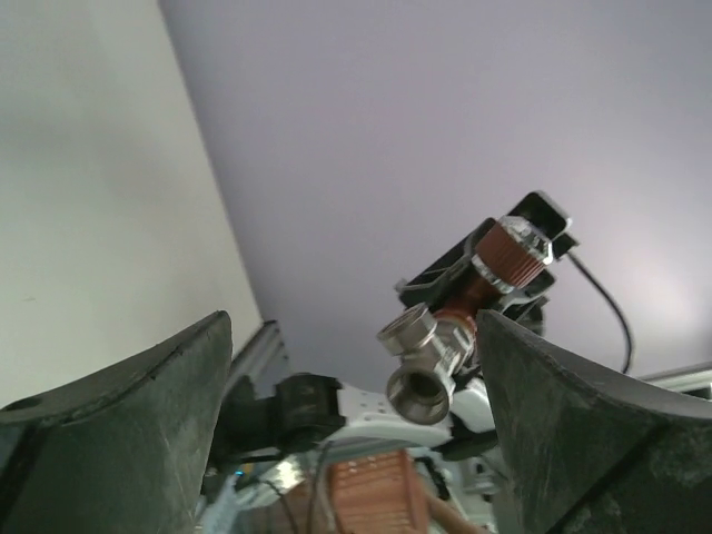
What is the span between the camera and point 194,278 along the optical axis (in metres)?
0.590

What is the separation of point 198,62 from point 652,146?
2.653 ft

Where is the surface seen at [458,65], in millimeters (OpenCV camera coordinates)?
(171, -348, 739)

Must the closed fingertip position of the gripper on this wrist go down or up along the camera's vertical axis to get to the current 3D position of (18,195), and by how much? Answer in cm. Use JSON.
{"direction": "up", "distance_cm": 7.6}

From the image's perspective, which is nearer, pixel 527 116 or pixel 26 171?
pixel 26 171

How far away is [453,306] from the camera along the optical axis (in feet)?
0.806

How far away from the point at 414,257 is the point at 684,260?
1.612ft

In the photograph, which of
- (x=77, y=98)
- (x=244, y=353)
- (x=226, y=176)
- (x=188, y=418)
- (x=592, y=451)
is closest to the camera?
(x=592, y=451)

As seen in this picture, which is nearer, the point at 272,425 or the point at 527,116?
the point at 272,425

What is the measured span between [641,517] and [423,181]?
29.59 inches

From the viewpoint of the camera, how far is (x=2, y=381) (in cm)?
29.1

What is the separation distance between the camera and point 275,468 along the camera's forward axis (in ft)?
2.123

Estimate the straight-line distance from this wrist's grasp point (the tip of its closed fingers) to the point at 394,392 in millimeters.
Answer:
43

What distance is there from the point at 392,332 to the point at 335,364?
726mm

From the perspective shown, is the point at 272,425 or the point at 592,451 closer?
the point at 592,451

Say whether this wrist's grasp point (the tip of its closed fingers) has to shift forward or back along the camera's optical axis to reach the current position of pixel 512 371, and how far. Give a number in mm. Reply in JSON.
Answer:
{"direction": "back", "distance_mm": 37}

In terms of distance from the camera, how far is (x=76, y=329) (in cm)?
36.4

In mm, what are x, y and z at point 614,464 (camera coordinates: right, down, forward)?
(40, 31, 67)

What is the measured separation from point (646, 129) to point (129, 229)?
81.3 cm

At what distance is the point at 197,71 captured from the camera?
2.527 ft

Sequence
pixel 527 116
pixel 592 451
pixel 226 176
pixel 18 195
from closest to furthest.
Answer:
pixel 592 451 → pixel 18 195 → pixel 527 116 → pixel 226 176

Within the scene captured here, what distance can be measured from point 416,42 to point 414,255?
37.2 centimetres

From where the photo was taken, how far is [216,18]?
752 millimetres

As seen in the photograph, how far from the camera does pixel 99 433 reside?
0.074 metres

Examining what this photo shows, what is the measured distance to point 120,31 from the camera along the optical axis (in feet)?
1.837

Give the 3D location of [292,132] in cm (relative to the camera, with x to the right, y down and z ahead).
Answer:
(-12.2, -24.5, 78.6)

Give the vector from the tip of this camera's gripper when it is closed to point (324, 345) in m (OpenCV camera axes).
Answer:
(-0.069, 0.138, 0.728)
